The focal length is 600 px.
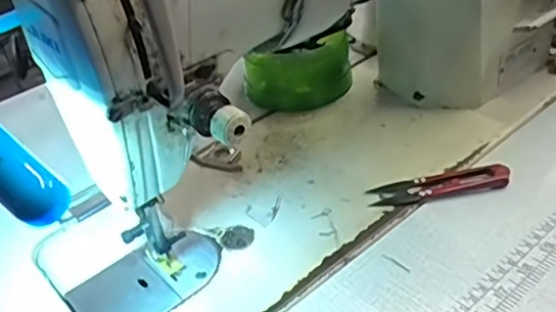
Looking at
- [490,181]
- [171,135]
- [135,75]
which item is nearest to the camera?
[135,75]

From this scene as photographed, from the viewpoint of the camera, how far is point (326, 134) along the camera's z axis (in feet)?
1.67

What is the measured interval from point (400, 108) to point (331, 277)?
0.658ft

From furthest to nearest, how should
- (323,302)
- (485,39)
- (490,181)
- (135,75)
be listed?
(485,39) → (490,181) → (323,302) → (135,75)

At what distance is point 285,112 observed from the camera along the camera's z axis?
21.97 inches

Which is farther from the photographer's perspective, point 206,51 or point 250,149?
point 250,149

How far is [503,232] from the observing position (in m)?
0.40

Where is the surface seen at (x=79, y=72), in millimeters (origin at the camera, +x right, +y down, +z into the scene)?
(-93, -39, 283)

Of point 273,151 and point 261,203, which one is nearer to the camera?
point 261,203

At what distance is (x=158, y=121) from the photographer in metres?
0.32

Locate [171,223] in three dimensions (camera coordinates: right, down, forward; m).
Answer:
(-0.079, 0.050, 0.443)

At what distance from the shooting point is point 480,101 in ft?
1.67

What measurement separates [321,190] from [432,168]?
0.09 m

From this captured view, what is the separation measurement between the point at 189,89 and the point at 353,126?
233 millimetres

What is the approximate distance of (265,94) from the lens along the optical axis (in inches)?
22.10

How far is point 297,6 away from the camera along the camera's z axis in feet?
1.11

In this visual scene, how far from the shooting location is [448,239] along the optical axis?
0.40 m

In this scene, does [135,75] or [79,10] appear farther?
[135,75]

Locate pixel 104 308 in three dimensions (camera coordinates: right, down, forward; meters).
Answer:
(-0.111, 0.098, 0.387)

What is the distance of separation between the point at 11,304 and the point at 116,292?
70mm

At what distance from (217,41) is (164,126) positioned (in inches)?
2.12

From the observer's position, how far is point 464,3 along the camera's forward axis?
18.23 inches

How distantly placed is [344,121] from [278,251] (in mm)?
161
